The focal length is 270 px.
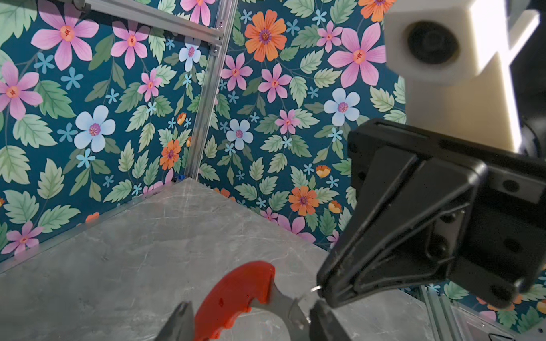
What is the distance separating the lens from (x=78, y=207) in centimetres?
51.7

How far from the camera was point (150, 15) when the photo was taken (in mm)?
476

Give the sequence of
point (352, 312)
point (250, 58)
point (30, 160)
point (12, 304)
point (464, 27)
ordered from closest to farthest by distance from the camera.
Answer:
point (464, 27) < point (12, 304) < point (30, 160) < point (352, 312) < point (250, 58)

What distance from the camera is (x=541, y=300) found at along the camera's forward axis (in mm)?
669

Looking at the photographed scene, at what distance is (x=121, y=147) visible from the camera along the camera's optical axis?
56.7cm

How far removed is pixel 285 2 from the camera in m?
0.677

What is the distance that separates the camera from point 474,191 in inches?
5.09

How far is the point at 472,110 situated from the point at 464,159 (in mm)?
21

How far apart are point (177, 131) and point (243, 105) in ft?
0.661

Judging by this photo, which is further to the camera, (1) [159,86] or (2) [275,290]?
(1) [159,86]

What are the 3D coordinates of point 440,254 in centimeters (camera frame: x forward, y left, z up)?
(14.8, -8.6, -4.1)

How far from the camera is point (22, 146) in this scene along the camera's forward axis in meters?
0.384

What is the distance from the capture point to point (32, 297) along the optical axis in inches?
14.59

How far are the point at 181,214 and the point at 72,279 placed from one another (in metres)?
0.262

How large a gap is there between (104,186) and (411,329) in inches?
28.13

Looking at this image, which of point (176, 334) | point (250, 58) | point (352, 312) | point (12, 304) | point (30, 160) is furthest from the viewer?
point (250, 58)

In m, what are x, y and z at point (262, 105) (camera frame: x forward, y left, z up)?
(0.761, 0.036, 0.175)

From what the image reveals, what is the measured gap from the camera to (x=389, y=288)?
143 mm

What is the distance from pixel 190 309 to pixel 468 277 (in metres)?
0.144

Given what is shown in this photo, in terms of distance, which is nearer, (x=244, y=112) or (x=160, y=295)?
(x=160, y=295)

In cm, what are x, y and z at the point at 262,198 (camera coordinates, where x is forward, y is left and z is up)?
(83.6, 3.9, -8.1)

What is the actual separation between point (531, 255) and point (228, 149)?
0.748 meters
